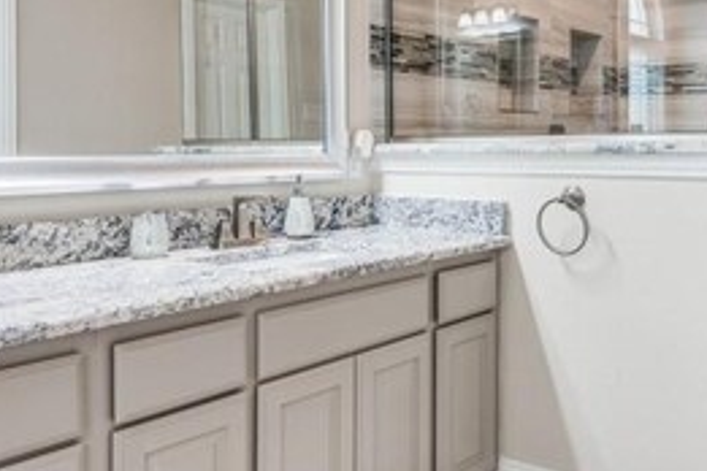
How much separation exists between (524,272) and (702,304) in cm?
53

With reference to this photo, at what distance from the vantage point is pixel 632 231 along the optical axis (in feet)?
6.75

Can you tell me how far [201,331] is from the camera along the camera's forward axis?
5.40ft

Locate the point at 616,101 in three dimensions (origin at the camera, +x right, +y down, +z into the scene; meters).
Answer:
(1.04, -0.53, 3.05)

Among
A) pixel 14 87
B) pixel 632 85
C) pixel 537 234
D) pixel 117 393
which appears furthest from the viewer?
pixel 632 85

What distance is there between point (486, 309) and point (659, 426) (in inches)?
22.1

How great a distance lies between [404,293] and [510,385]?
21.2 inches

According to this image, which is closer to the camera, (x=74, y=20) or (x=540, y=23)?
(x=74, y=20)

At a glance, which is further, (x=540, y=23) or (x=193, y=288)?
(x=540, y=23)

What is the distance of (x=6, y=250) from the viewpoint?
1.88 m

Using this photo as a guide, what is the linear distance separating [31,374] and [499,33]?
7.21 feet

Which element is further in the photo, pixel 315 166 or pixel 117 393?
pixel 315 166

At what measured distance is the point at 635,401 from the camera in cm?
211

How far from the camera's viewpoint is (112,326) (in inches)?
59.0

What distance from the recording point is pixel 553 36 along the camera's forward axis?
3212 mm

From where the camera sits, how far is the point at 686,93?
2648mm

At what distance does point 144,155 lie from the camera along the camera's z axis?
2.12 metres

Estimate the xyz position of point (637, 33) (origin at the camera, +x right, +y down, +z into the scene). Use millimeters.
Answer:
(1178, -834, 3166)

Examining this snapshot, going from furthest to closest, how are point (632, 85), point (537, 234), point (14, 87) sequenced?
point (632, 85)
point (537, 234)
point (14, 87)

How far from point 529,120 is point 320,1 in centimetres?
96

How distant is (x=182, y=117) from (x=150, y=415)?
2.84 feet

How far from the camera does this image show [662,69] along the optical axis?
2.95 m

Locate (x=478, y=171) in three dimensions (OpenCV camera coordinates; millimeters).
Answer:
(378, -192, 2393)
